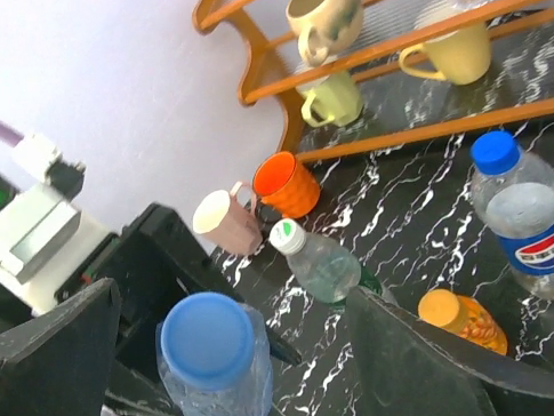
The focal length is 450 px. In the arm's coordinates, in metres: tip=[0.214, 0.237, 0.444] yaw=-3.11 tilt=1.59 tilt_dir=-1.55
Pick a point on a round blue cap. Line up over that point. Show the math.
Round blue cap: at (207, 340)
Where the gripper would land: (257, 315)
Offset right in the image: about -0.016 m
Offset up in the image: about -0.006 m
Image right, in the arm's axes = (cos(yaw), sin(yaw)) = (cos(-3.11), sin(-3.11)) = (-1.000, -0.032)
Image up, in the arm's axes = (-sin(yaw), cos(yaw)) = (0.032, -1.000)
Move = offset right * image right + offset up * image up = -0.016 * (-1.000, -0.032) + (-0.006) * (0.032, -1.000) = (0.016, 0.007) m
Goal = tip + move = (0.214, 0.237) + (0.016, 0.007) = (0.230, 0.244) m
Distance to move = sqrt(0.016^2 + 0.007^2) = 0.017 m
Already lined up (within 0.02 m)? 0.017 < 0.02, so yes
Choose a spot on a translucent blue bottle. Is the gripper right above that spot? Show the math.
Translucent blue bottle: at (214, 364)
Where the gripper would land: (257, 315)
Offset right in the image: about -0.016 m
Offset up in the image: about -0.014 m
Image right, in the arm's axes = (cos(yaw), sin(yaw)) = (cos(-3.11), sin(-3.11)) = (-1.000, -0.032)
Image up, in the arm's axes = (-sin(yaw), cos(yaw)) = (0.032, -1.000)
Move = offset right * image right + offset up * image up = -0.016 * (-1.000, -0.032) + (-0.014) * (0.032, -1.000) = (0.016, 0.015) m
Goal = tip + move = (0.214, 0.237) + (0.016, 0.015) = (0.230, 0.252) m
Distance to move = sqrt(0.016^2 + 0.015^2) = 0.022 m
Lined up (within 0.02 m)? 0.022 >= 0.02, so no
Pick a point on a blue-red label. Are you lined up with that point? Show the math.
Blue-red label: at (544, 254)
Where the gripper would land: (257, 315)
Offset right in the image: about 0.099 m
Offset up in the image: about 0.165 m
Image right, in the arm's axes = (cos(yaw), sin(yaw)) = (cos(-3.11), sin(-3.11)) = (-1.000, -0.032)
Image up, in the arm's axes = (-sin(yaw), cos(yaw)) = (0.032, -1.000)
Move = offset right * image right + offset up * image up = 0.099 * (-1.000, -0.032) + 0.165 * (0.032, -1.000) = (-0.094, -0.168) m
Goal = tip + move = (0.214, 0.237) + (-0.094, -0.168) = (0.120, 0.069) m
Distance to move = sqrt((-0.094)^2 + (-0.168)^2) = 0.193 m
Lined up (within 0.02 m)? 0.193 >= 0.02, so no
